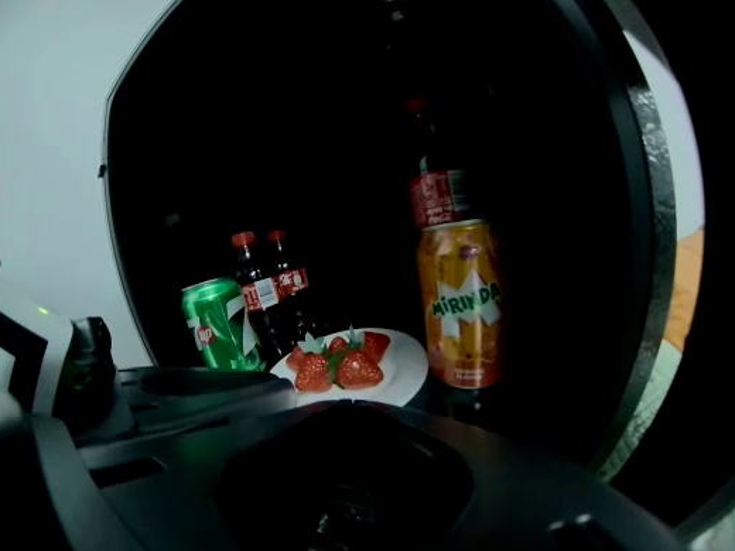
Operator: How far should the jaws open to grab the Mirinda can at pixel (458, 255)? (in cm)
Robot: 5
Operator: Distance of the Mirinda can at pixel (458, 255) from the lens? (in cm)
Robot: 11
